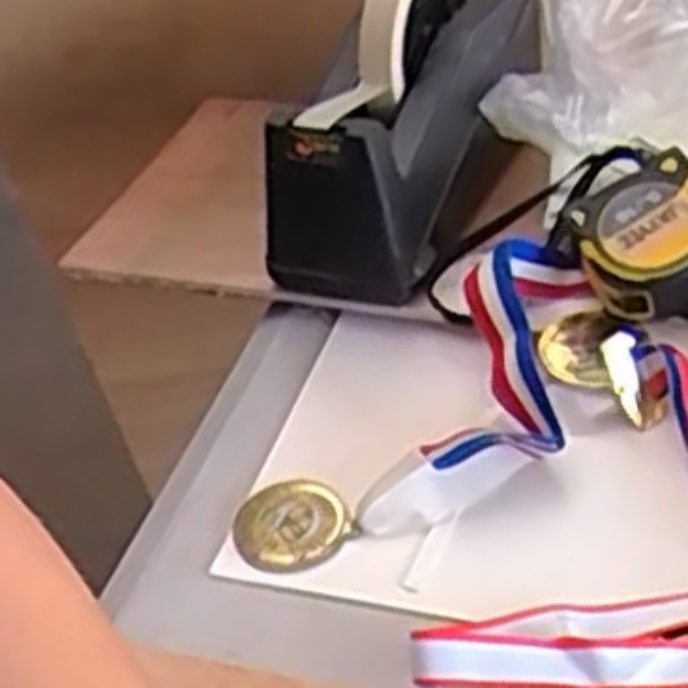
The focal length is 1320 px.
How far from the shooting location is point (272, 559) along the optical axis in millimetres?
547

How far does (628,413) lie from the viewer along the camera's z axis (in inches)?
23.04

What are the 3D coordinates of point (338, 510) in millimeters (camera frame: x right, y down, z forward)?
(-2, 71, 556)

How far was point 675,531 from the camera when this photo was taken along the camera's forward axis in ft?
1.746

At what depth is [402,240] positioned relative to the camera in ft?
2.061

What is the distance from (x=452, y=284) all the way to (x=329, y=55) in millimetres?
258

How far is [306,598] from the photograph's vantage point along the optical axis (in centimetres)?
53.3

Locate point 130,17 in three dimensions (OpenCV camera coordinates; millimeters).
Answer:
(-130, -200, 838)

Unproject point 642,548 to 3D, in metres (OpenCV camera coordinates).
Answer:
(0.123, 0.084, 0.531)

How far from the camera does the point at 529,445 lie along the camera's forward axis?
22.19 inches

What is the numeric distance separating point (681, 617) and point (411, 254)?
226 millimetres

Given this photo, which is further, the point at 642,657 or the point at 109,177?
the point at 109,177

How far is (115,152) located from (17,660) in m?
0.599

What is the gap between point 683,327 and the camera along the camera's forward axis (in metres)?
0.600

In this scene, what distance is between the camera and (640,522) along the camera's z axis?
0.541m

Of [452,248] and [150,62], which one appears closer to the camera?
[452,248]

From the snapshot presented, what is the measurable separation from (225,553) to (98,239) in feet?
0.727

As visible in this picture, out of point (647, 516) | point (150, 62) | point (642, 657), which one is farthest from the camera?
point (150, 62)

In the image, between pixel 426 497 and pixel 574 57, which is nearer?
pixel 426 497

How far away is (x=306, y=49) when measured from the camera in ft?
2.771

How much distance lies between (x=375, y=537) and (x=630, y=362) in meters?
0.137

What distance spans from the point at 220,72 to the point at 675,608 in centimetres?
49.6

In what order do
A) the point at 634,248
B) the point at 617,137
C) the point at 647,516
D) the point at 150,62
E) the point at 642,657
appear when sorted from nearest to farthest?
the point at 642,657 < the point at 647,516 < the point at 634,248 < the point at 617,137 < the point at 150,62
